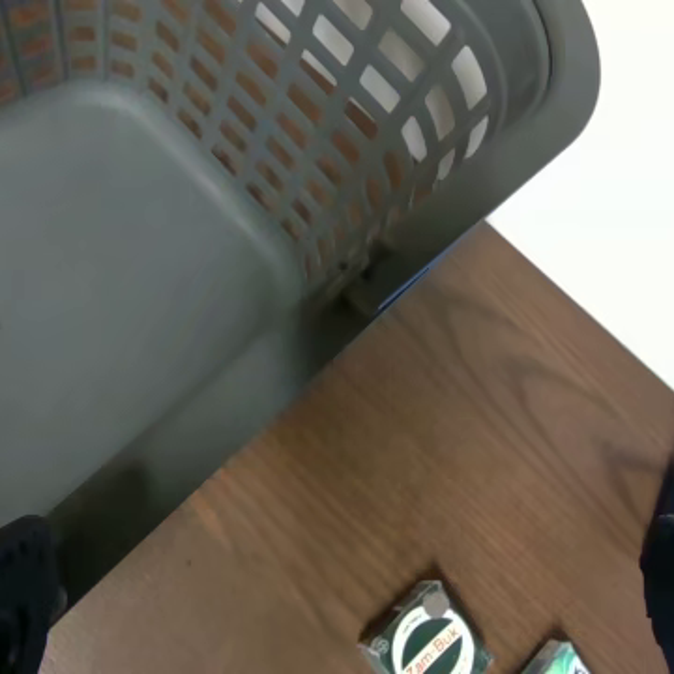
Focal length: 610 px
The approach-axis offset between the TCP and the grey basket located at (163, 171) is 0.35 metres.
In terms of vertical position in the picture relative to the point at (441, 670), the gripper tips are further up.
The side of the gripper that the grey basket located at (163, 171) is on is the left.
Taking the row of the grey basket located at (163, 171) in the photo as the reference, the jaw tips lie below it.
